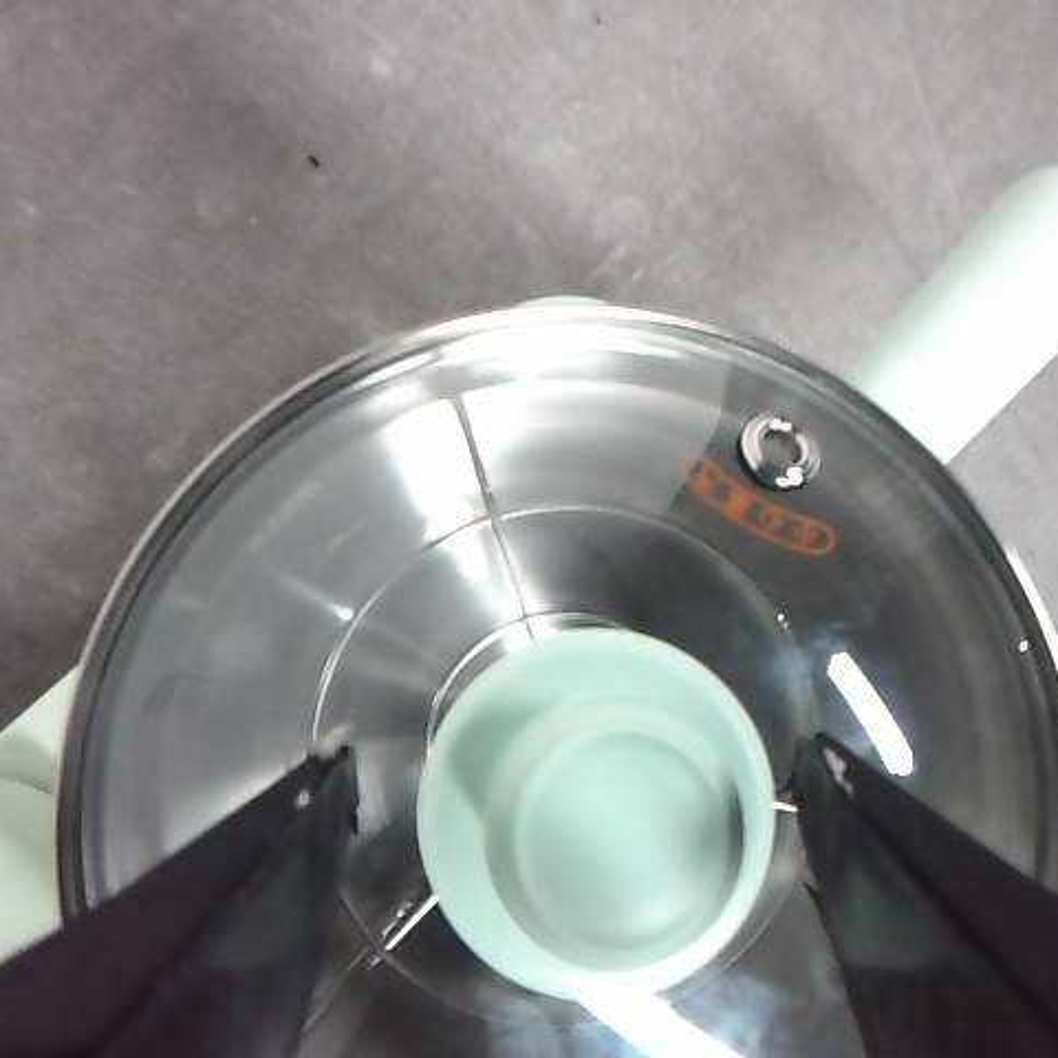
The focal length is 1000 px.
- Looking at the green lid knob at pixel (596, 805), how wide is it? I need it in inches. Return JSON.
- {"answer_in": 1.9}
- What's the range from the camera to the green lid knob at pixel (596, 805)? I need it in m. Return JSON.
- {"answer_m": 0.113}
